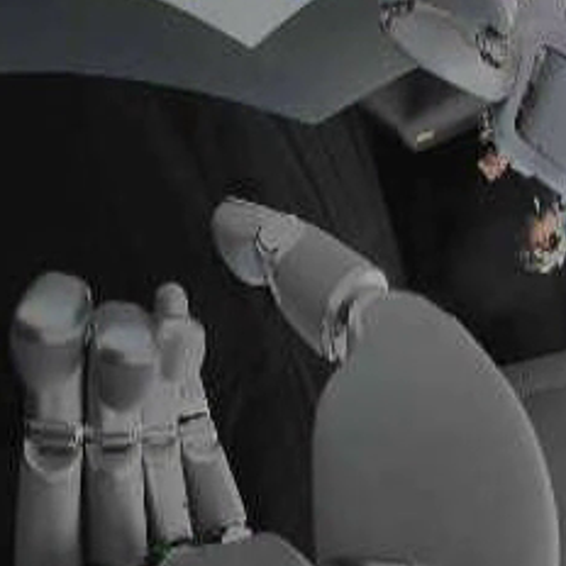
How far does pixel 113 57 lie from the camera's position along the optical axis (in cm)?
26.7

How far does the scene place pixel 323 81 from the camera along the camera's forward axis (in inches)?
22.86

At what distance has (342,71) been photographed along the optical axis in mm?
567

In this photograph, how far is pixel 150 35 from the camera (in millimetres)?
269

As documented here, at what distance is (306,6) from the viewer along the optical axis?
338 mm

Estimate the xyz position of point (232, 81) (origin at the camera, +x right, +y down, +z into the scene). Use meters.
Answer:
(-0.066, -0.230, 0.439)

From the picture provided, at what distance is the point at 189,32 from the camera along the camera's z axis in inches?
11.67

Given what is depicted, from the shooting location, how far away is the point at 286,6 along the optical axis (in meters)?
0.321

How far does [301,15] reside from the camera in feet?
1.163

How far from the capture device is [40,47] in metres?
0.198

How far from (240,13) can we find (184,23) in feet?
0.192

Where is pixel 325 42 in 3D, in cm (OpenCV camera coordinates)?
(6.6, -28.1, 44.1)

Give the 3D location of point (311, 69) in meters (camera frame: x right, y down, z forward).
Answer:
(0.049, -0.281, 0.509)
